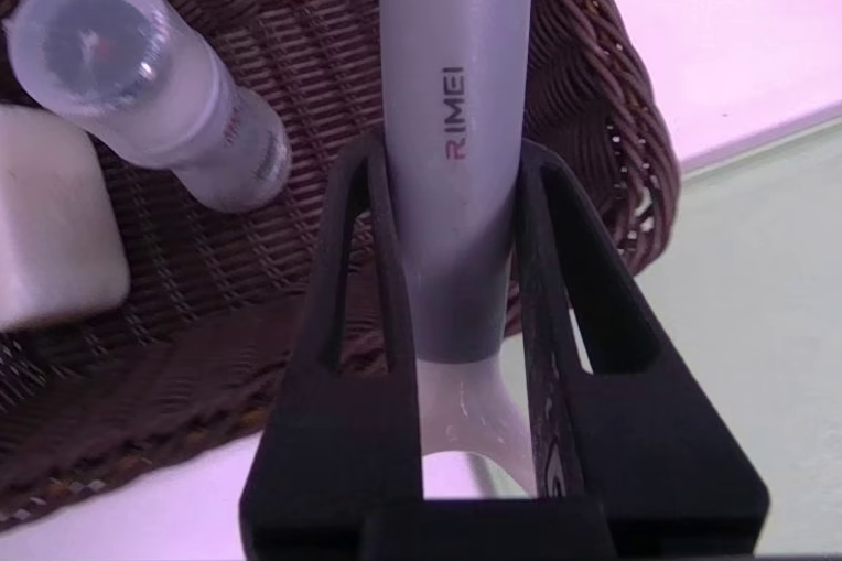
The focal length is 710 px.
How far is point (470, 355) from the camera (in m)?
0.157
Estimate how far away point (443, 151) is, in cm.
13.6
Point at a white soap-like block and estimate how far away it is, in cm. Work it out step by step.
Position in the image: (23, 212)
Endpoints: (6, 105), (57, 322)
Apparent size = √((57 − 6)² + (322 − 105)²) = 223 px
Physical size ≈ 8.9 cm
Depth = focal length × physical size ÷ apparent size = 710 × 8.9 ÷ 223 = 28.3 cm
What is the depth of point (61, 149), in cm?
29.9
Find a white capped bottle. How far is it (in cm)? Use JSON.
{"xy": [135, 78], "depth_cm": 16.6}
